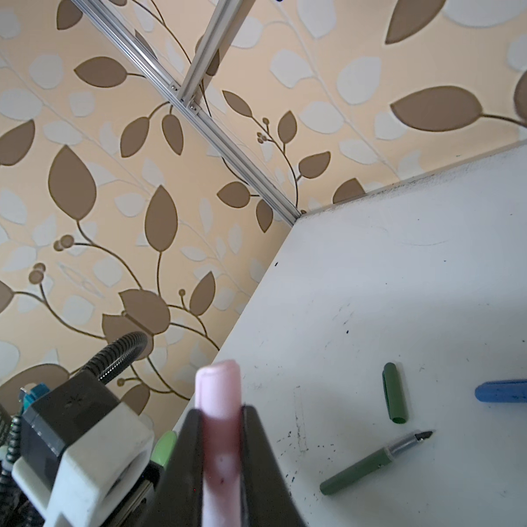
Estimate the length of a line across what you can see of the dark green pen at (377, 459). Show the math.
Physical span ~ 12.1 cm
Endpoints: (320, 491), (431, 430)
Span in the image = sqrt((431 - 320)**2 + (491 - 430)**2) = 127 px
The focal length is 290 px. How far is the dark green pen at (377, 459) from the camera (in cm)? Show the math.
Distance from the camera = focal length * physical span / span in the image = 290 * 12.1 / 127 = 27.6 cm
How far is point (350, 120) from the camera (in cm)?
53.7
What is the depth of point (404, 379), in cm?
31.4
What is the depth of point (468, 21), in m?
0.352
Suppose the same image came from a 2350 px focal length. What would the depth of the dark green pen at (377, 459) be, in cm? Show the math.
Distance from the camera = focal length * physical span / span in the image = 2350 * 12.1 / 127 = 223.9 cm
